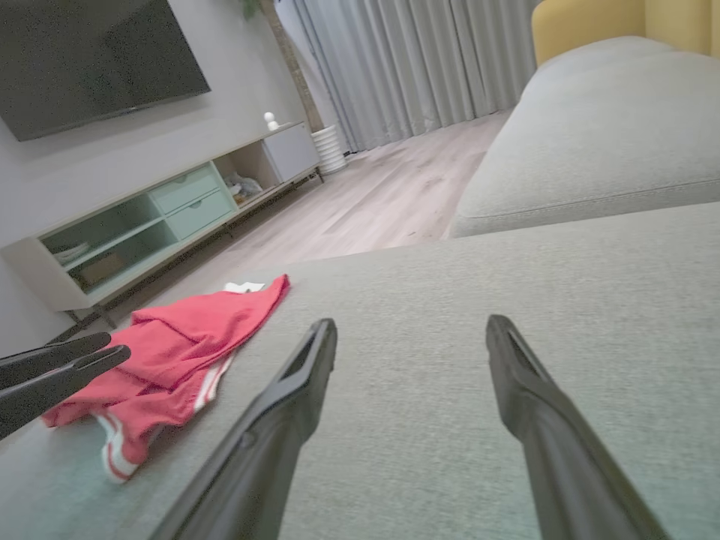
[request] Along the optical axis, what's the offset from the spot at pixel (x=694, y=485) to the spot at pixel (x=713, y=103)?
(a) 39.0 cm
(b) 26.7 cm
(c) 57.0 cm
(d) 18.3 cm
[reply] (a)
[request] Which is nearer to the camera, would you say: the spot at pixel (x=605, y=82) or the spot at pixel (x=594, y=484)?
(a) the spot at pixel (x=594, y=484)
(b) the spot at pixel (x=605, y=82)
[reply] (a)
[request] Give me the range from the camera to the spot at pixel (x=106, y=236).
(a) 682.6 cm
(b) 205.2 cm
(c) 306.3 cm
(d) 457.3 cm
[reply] (b)
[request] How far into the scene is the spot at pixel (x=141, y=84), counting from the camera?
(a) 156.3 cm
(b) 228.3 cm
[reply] (b)
